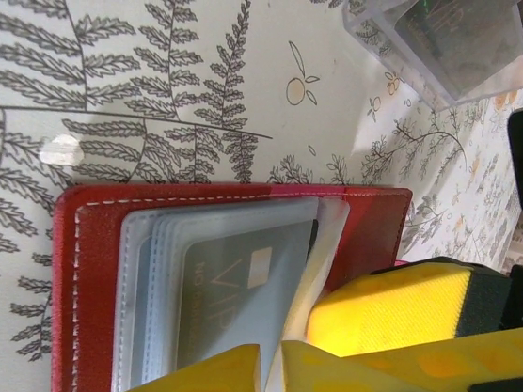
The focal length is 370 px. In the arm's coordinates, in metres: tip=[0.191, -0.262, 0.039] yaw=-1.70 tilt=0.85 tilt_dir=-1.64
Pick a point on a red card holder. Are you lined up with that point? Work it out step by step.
Red card holder: pixel (90, 213)
Where the gripper would land if lowered straight down: (227, 332)
Offset right in the image ≈ -0.028 m
Offset up in the image ≈ 0.044 m
Image right, in the arm's axes = (cos(yaw), sin(yaw)) = (cos(-1.70), sin(-1.70)) = (-0.129, -0.992)
Image up, in the arm's axes = (-sin(yaw), cos(yaw)) = (0.992, -0.129)
Move = offset right · image right + offset up · image up = -0.028 · (-0.129, -0.992) + 0.044 · (0.992, -0.129) = (0.047, 0.022) m
Target = tip + move = (0.191, -0.262) + (0.047, 0.022) = (0.238, -0.240) m
Distance to move = √(0.047² + 0.022²) = 0.052 m
Lined up (within 0.02 m)? 0.052 ≥ 0.02, so no
